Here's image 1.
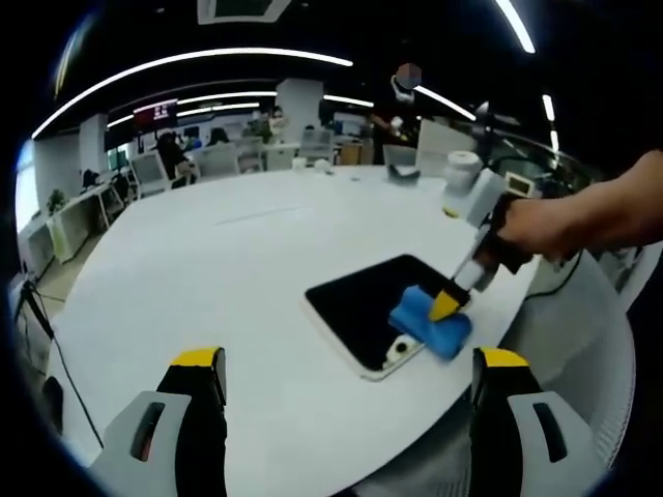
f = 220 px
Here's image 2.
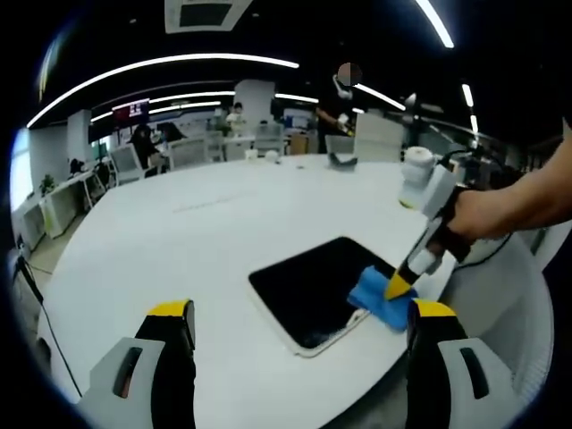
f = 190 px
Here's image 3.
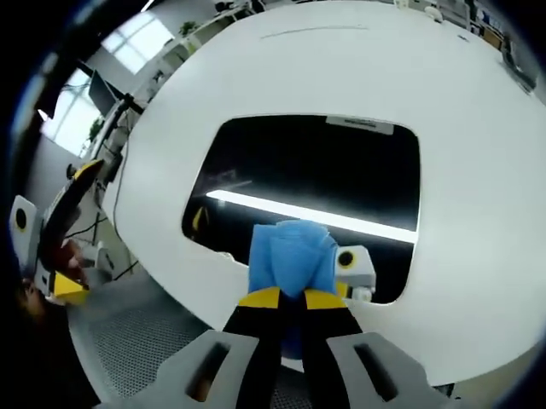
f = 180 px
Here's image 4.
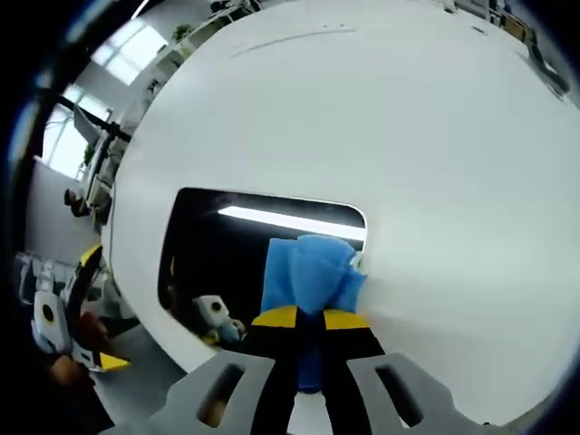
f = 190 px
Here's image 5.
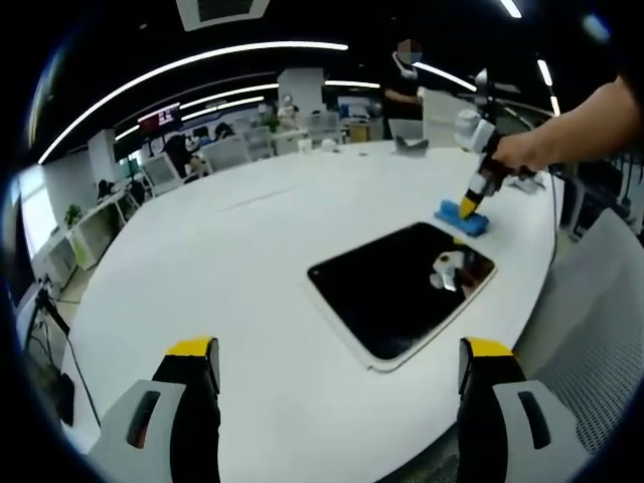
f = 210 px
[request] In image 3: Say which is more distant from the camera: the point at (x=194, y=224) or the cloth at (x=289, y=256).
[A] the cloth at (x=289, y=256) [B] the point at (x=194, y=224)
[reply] B
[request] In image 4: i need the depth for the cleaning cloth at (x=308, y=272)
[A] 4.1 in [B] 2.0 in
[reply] A
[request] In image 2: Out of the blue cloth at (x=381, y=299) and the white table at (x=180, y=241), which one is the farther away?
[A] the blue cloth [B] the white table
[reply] B
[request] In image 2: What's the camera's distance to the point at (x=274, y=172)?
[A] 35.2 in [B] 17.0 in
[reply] A
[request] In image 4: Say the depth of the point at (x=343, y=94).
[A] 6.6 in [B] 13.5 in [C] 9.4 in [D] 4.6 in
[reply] A
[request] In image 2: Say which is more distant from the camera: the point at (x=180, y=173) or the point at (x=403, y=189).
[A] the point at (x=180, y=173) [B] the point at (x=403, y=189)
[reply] A
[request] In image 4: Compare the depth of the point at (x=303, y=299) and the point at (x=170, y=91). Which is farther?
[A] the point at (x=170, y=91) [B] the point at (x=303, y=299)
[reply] A
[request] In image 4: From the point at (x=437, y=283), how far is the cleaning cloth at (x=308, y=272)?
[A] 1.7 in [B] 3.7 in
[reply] B
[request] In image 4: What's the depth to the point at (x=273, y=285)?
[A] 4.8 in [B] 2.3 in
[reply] A
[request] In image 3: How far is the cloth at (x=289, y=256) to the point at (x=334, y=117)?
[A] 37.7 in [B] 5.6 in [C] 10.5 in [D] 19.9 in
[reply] B
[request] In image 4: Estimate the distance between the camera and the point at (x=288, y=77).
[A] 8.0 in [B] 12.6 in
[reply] A
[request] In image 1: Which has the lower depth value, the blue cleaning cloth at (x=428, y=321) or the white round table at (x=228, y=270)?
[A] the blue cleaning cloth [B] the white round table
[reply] A
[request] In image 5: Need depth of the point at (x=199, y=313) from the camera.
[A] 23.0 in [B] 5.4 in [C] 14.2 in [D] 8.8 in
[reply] D
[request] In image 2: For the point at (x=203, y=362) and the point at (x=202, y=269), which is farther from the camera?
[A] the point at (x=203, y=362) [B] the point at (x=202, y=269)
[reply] B
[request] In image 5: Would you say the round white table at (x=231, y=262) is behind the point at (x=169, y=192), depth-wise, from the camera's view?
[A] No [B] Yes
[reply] A
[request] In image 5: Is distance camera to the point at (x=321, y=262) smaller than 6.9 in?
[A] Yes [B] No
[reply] B
